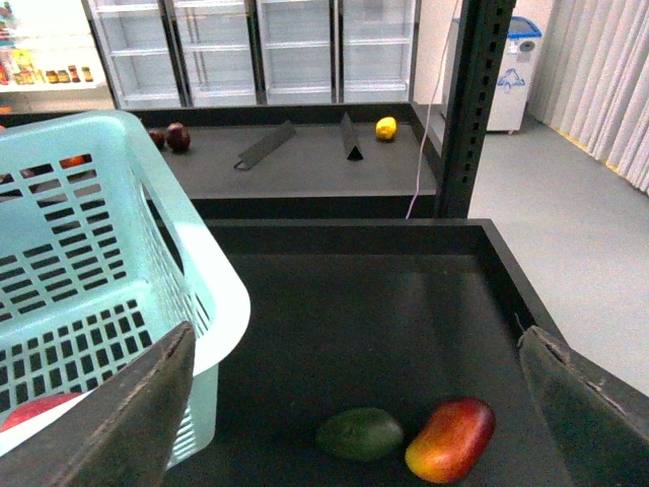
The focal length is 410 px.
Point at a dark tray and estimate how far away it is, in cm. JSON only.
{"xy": [355, 294], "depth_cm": 72.0}
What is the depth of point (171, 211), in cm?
26.3
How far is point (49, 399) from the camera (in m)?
0.31
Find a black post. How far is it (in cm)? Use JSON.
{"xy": [477, 101], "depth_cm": 67.7}
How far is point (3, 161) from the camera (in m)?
0.33
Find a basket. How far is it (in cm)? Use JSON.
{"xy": [102, 255], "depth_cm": 41.1}
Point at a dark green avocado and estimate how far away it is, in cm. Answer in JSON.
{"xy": [360, 433], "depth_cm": 45.2}
